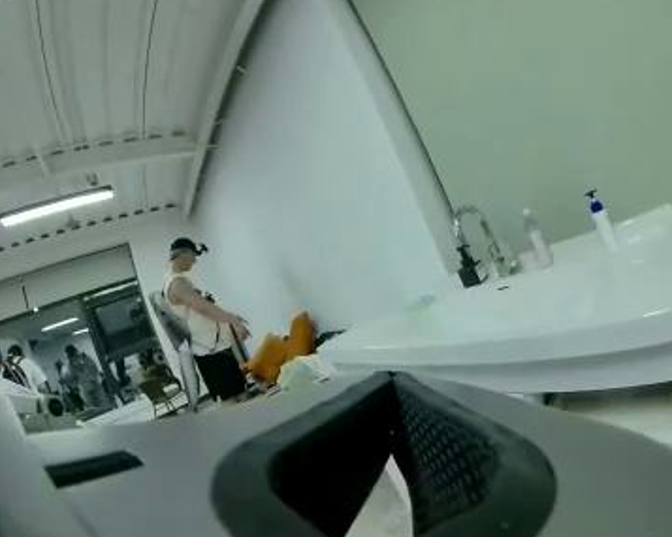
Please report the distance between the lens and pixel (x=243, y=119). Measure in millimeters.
2040 mm
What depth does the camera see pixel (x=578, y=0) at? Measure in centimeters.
44.6 cm
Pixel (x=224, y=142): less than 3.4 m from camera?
Yes
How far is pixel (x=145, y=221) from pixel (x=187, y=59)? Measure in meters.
2.880 m
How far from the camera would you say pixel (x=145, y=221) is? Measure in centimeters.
397.4 cm
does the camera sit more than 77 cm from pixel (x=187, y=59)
Yes
